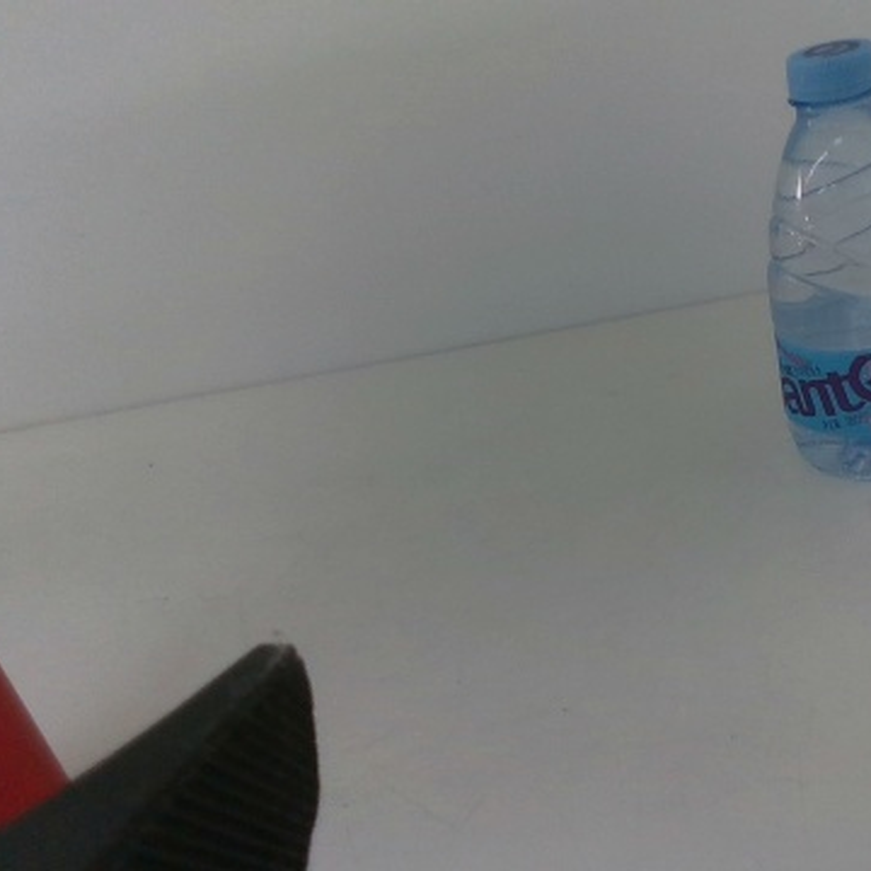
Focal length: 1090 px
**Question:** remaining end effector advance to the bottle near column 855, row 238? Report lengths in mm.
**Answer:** About 289 mm

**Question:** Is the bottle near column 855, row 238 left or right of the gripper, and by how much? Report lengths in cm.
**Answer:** 8.7 cm right

